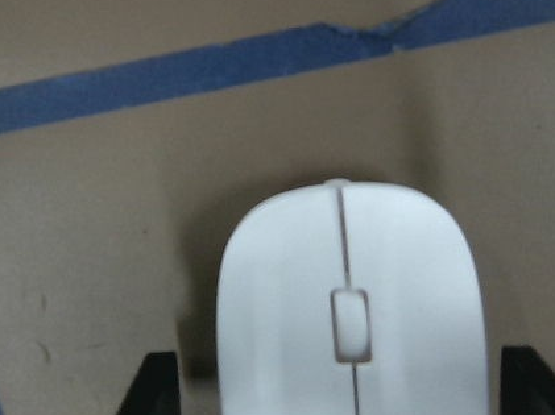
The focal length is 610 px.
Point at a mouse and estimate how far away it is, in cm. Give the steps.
Position in the image: (351, 320)
Endpoints: (216, 322), (483, 322)
Apparent span = 483 - 216 = 267 px
Real span ≈ 5.6 cm
Depth = focal length * real span / apparent span = 610 * 5.6 / 267 = 12.8 cm
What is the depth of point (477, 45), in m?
0.136
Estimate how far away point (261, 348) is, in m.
0.127
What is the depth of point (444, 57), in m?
0.136
